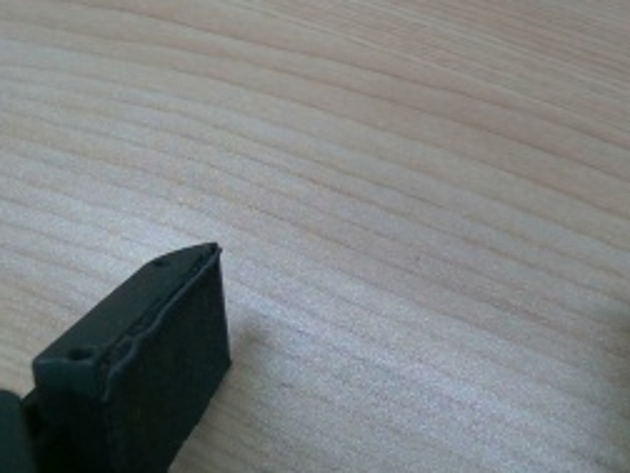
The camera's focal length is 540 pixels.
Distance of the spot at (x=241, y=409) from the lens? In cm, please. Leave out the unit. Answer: 10.8
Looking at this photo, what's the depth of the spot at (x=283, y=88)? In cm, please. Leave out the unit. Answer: 13.9
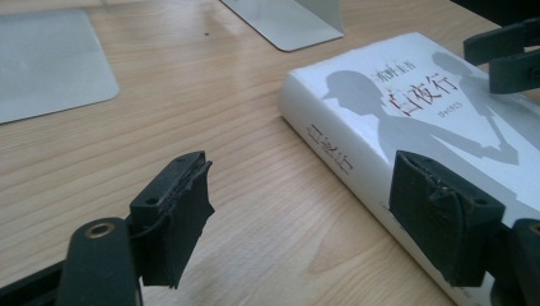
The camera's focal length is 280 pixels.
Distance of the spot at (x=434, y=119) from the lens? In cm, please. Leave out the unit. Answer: 16.7
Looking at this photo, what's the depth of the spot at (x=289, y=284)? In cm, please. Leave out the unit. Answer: 13.4
